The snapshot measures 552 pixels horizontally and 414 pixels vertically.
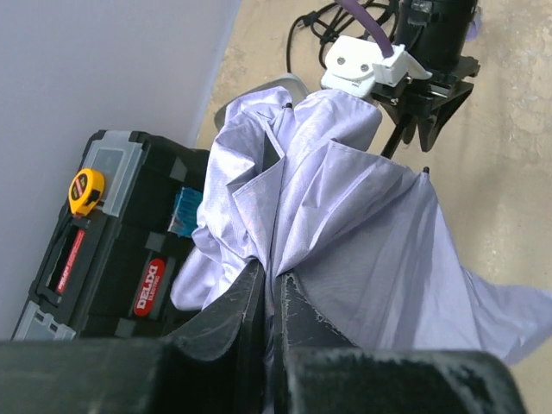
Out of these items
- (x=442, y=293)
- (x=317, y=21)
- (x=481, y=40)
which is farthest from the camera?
(x=317, y=21)

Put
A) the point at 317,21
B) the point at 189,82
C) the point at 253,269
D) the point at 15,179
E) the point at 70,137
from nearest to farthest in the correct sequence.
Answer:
the point at 253,269, the point at 15,179, the point at 70,137, the point at 317,21, the point at 189,82

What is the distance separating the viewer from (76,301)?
48.1 centimetres

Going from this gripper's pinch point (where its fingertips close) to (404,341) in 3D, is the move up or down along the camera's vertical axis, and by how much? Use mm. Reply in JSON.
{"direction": "down", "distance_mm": 33}

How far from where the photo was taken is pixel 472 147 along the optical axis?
0.46 metres

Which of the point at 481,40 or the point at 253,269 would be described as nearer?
the point at 253,269

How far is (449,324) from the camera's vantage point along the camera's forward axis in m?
0.17

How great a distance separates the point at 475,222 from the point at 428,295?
31.2 cm

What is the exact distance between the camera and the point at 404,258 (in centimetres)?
17.0

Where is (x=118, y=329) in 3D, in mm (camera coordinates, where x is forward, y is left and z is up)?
(486, 203, -158)

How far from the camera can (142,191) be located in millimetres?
497

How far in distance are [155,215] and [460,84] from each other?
15.57 inches

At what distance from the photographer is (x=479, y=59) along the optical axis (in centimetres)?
49.2

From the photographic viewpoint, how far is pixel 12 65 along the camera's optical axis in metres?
0.54

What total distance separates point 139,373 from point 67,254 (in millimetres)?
580

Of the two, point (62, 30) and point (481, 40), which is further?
point (62, 30)

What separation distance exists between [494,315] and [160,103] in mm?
693

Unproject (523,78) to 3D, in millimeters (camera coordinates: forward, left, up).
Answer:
(451, -312, 161)

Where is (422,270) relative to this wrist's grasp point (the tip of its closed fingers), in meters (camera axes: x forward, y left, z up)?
(0.026, -0.071, -0.005)

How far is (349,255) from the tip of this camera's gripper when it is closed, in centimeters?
3.3

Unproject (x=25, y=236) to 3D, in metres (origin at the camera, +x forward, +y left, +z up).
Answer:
(0.571, 0.377, -0.045)

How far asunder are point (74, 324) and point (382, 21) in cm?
62.9

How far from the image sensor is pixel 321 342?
73 millimetres

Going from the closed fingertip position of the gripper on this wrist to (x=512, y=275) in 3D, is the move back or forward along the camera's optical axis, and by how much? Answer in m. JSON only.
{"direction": "forward", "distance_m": 0.250}

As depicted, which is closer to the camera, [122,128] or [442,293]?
[442,293]

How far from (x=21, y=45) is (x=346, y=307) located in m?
0.62

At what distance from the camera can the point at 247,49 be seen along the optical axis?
780mm
